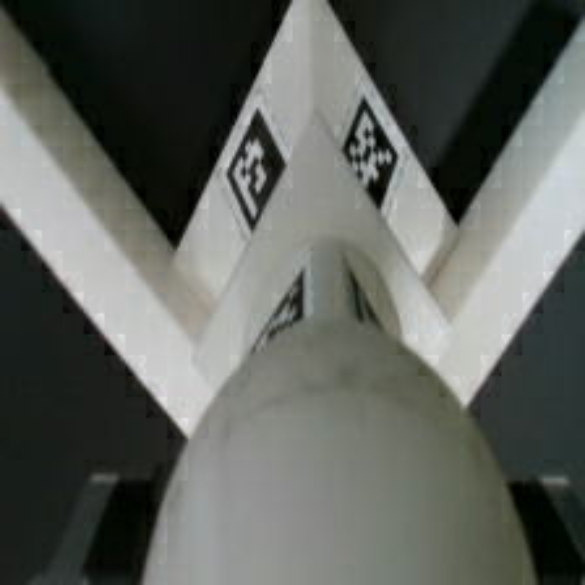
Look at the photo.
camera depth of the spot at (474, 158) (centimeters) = 17.7
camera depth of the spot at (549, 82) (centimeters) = 16.6
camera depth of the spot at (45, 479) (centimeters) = 20.6
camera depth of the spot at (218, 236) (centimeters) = 17.1
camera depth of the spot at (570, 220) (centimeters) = 15.1
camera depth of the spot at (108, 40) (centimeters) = 16.5
